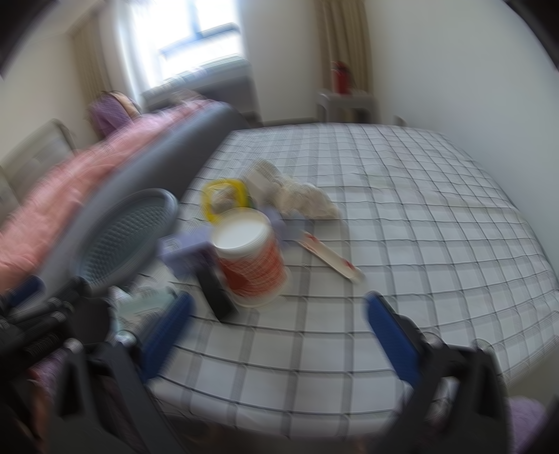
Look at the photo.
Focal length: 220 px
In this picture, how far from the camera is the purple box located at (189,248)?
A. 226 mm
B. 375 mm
A. 226 mm
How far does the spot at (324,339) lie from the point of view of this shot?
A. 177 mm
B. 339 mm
A. 177 mm
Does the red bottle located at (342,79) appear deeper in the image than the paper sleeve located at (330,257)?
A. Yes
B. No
A. Yes
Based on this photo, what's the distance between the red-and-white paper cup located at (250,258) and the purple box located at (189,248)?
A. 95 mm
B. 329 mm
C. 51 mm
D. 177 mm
A. 95 mm
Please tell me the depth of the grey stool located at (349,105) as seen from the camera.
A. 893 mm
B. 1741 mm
A. 893 mm
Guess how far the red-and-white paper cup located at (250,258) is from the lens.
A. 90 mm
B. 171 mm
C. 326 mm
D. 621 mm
B. 171 mm
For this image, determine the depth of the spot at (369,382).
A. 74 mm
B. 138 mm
B. 138 mm
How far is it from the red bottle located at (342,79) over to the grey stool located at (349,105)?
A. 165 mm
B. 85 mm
A. 165 mm
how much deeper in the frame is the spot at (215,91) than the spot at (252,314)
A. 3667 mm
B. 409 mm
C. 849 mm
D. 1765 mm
D. 1765 mm
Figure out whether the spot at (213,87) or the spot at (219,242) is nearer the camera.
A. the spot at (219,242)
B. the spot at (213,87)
A. the spot at (219,242)
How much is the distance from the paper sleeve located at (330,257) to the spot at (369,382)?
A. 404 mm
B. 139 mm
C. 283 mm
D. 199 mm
B. 139 mm
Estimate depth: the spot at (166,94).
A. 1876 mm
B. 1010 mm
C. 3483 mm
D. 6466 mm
A. 1876 mm
